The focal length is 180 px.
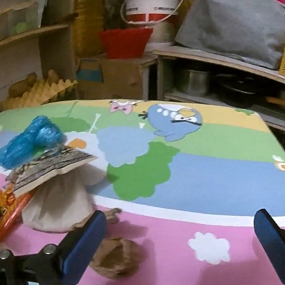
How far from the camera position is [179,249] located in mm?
145

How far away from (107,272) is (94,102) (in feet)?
1.07

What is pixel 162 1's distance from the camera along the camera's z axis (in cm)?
68.7

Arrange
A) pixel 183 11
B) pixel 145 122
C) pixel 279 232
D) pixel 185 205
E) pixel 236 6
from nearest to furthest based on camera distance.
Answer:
pixel 279 232 → pixel 185 205 → pixel 145 122 → pixel 236 6 → pixel 183 11

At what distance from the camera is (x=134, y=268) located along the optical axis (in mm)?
134

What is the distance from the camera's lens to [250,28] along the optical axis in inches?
20.07

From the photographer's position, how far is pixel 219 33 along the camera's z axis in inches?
23.92

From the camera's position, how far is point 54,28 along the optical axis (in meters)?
0.56

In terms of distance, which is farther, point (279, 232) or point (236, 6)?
point (236, 6)

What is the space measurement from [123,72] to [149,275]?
2.086 ft

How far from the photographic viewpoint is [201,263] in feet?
0.43

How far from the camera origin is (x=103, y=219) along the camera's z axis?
10.5 cm

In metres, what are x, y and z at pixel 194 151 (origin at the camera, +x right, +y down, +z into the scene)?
(0.075, 0.012, 0.259)

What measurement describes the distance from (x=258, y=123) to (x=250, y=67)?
0.31m

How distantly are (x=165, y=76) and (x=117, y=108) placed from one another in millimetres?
458

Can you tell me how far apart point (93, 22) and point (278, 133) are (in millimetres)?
1153

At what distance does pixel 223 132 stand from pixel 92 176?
0.725 ft

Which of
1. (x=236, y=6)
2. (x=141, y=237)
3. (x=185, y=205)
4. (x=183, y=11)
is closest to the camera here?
(x=141, y=237)

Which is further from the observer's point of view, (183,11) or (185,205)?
(183,11)

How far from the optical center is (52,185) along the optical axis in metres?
0.19

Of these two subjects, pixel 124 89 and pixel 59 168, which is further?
pixel 124 89

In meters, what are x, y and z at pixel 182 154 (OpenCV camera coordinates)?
(0.055, 0.017, 0.254)

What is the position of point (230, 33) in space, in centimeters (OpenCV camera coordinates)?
(31.6, -43.9, 57.3)
